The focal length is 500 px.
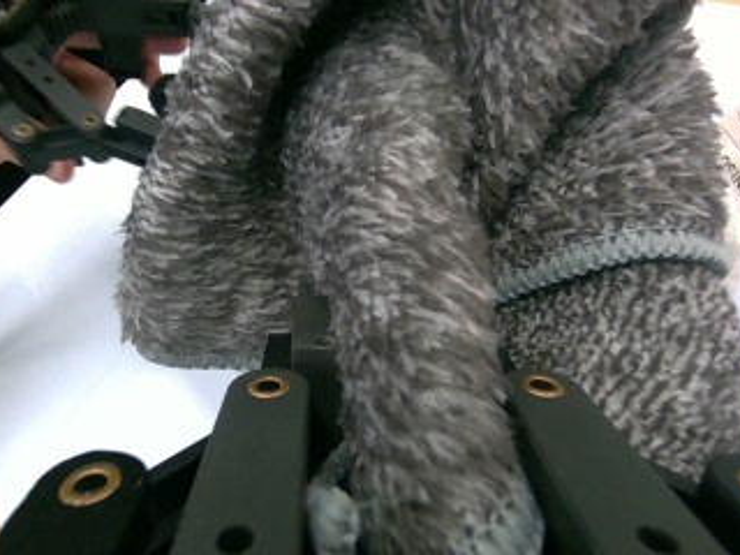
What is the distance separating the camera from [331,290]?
3.24 inches

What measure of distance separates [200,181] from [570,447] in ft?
0.310

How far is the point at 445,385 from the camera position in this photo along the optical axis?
2.65 inches

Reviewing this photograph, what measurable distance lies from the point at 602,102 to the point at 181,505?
118 millimetres

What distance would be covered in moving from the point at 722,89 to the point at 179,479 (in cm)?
31.0

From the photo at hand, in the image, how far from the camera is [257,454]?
6.1 cm

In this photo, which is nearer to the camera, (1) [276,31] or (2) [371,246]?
(2) [371,246]

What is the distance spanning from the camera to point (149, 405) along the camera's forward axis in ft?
0.979

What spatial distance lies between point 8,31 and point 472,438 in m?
0.219

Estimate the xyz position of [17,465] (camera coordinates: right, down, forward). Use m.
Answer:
(-0.232, 0.124, 0.313)

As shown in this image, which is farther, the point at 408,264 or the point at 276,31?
the point at 276,31

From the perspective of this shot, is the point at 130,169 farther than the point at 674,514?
Yes

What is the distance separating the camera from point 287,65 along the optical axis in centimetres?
11.4

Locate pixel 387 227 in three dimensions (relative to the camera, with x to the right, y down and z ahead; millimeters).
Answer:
(3, -8, 78)

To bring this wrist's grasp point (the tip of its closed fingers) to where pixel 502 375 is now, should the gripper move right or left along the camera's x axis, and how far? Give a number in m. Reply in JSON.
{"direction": "right", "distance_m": 0.019}

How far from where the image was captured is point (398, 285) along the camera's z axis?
7.4 centimetres

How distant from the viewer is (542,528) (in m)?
0.062

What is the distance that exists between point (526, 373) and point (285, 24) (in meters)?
0.083

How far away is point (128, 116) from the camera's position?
17.9 cm

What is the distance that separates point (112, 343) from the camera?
0.335 m

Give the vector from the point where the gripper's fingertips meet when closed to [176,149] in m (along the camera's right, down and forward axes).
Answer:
(-0.046, -0.036, 0.001)

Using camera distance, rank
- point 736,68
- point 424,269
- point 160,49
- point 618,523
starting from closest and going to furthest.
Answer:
point 618,523, point 424,269, point 160,49, point 736,68

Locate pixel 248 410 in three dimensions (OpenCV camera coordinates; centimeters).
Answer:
(-1.7, 1.9, 7.0)

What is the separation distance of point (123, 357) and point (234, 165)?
0.259 meters

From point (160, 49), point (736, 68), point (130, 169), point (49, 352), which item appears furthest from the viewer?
point (130, 169)

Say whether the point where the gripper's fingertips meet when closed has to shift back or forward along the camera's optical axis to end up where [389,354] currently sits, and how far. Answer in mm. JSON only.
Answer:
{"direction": "back", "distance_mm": 42}

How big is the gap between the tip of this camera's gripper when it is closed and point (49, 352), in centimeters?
34.0
